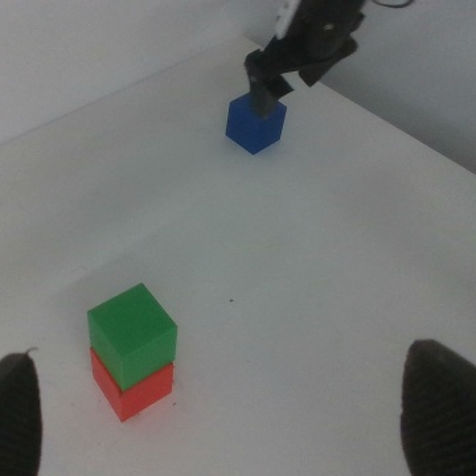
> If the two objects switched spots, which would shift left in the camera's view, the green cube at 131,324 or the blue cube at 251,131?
the blue cube
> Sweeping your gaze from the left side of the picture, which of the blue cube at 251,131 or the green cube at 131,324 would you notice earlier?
the green cube
